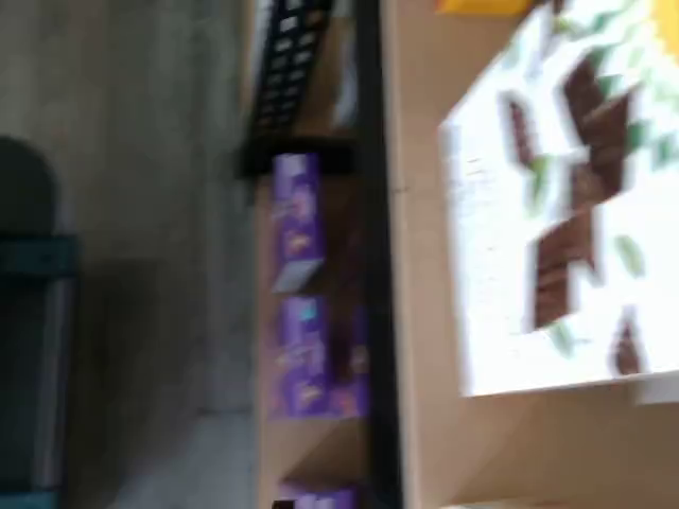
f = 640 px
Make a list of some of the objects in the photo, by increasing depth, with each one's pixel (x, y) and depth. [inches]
1. white printed box: [561, 158]; 9.1 in
2. black plastic basket: [296, 29]; 26.9 in
3. purple box: [301, 388]; 29.3 in
4. purple box: [299, 243]; 31.0 in
5. purple box: [350, 399]; 33.1 in

